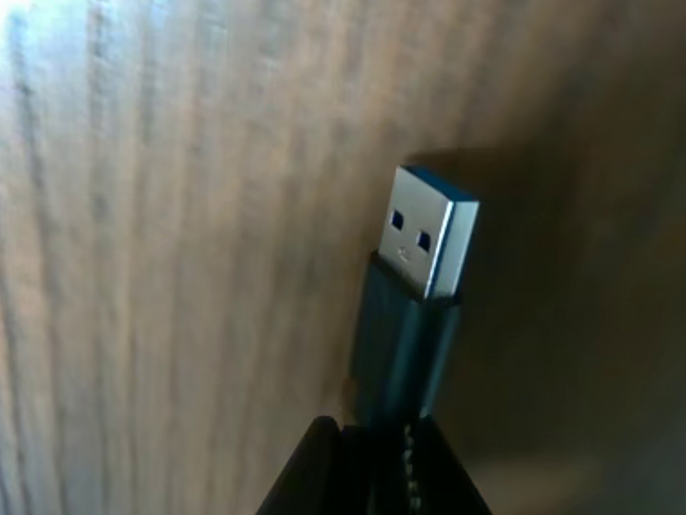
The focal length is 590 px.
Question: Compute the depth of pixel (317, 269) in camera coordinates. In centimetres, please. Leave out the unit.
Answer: 8.6

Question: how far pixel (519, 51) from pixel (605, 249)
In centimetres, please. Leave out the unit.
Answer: 3.5

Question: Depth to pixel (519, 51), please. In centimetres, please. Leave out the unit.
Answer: 6.9

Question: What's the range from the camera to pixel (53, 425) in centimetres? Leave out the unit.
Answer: 10.3

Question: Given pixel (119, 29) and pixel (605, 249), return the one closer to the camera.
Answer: pixel (119, 29)

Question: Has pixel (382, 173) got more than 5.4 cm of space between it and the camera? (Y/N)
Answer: Y

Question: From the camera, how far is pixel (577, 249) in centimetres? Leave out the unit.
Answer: 8.6

